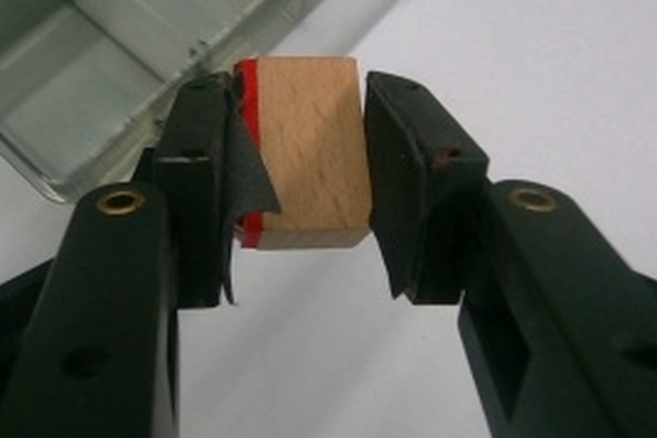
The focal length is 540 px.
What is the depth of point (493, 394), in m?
0.070
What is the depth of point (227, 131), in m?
0.089
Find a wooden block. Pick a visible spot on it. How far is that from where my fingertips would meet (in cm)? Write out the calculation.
Where the fingertips would meet: pixel (294, 130), depth ≈ 10.8 cm
Wooden block: pixel (301, 99), depth ≈ 9.7 cm
Forward = object depth − fingertip depth = 9.7 − 10.8 = -1.1 cm
Right of the fingertips ≈ 0.1 cm
Down from the fingertips ≈ -0.5 cm
Distance = √(forward² + right² + down²) = √((-1.1)² + 0.1² + (-0.5)²) = 1.2 cm
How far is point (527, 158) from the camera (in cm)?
18.1
